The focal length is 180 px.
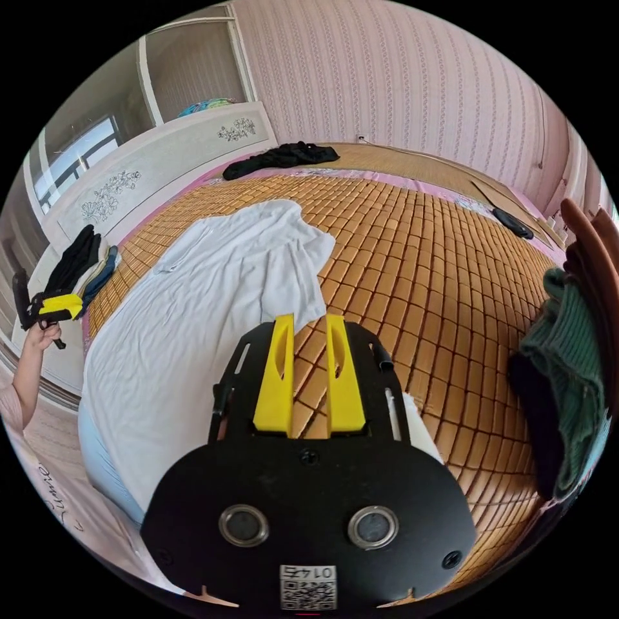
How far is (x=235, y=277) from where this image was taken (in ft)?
0.894

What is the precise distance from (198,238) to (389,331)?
0.437 m

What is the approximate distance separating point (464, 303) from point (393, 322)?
0.120m

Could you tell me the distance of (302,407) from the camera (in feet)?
0.536

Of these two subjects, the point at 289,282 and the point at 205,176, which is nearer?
the point at 289,282

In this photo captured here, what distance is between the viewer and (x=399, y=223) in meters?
0.307

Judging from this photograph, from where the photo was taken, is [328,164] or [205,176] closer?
[328,164]

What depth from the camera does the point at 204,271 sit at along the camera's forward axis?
0.296 m

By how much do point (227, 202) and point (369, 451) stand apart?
655 mm

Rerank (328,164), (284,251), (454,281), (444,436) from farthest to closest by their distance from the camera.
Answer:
(328,164), (284,251), (454,281), (444,436)

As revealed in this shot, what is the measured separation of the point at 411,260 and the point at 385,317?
0.118 m

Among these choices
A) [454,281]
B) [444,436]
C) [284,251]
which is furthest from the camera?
[284,251]

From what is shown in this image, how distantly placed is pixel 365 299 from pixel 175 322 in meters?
0.286

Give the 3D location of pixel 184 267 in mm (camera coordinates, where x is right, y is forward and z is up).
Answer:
(-259, 314, 99)

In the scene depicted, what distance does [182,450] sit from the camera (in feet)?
0.469

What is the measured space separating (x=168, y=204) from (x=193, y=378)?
1.064m

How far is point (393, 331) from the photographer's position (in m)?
0.192

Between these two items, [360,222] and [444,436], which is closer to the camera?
[444,436]

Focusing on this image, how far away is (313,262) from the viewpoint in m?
0.268

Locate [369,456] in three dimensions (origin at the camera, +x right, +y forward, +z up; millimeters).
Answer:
(18, 43, -42)

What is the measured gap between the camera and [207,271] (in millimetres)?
294

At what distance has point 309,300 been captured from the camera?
9.02 inches

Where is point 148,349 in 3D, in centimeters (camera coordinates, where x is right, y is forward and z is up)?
(-25.8, 22.0, -5.4)
